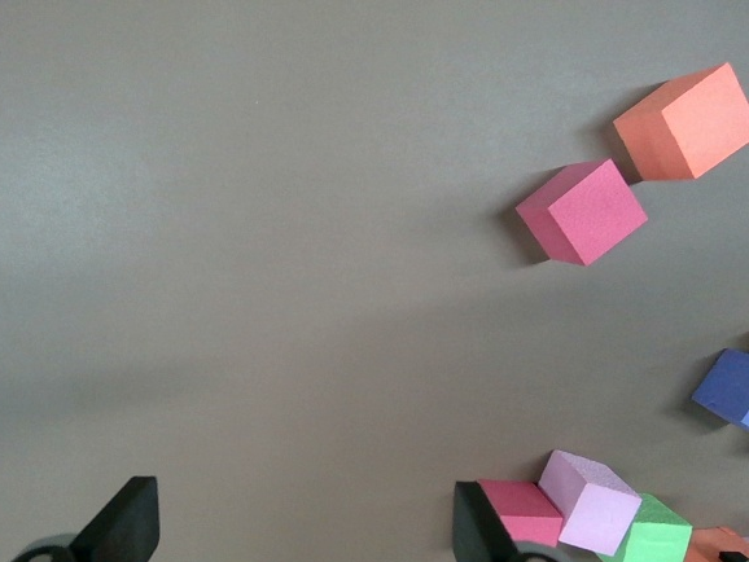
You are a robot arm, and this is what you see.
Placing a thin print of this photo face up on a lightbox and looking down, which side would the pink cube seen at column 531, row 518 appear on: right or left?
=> Right
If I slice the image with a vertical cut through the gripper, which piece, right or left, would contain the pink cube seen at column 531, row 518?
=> Right
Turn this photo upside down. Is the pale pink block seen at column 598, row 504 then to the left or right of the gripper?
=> Left
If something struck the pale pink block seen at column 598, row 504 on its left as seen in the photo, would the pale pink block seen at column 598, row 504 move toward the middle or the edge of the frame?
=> The edge
